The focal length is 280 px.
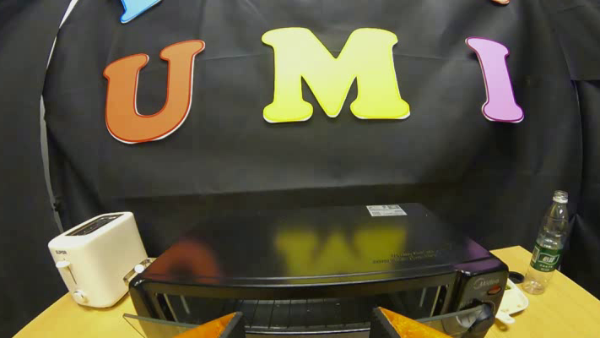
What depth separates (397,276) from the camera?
0.550 ft

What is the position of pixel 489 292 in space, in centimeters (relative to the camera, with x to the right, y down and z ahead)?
(16.0, 11.0, 16.1)

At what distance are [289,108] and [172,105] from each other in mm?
289

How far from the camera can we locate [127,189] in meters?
0.587

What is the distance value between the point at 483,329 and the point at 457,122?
0.566 m

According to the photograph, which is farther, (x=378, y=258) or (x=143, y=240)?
(x=143, y=240)

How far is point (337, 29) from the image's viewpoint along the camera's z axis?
24.02 inches

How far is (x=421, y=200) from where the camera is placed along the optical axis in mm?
587

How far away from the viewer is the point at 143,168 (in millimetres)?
588

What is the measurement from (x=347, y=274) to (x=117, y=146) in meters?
0.676

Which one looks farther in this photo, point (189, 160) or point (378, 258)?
point (189, 160)

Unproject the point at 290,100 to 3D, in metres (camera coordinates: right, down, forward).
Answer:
(-0.022, -0.177, 0.598)

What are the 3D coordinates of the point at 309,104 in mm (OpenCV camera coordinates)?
(20, -168, 598)

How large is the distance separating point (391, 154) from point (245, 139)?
327mm

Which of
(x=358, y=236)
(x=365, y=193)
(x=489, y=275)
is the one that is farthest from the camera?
(x=365, y=193)

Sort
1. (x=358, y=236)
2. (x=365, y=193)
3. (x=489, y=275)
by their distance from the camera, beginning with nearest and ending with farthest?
(x=489, y=275)
(x=358, y=236)
(x=365, y=193)

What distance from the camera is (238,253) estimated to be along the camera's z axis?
0.751 feet

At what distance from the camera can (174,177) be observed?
587mm

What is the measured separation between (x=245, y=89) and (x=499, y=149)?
670 millimetres

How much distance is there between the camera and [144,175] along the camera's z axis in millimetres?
587

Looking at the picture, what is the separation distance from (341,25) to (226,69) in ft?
1.043

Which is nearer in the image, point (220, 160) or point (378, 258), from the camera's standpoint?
point (378, 258)

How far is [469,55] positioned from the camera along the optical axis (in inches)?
22.54
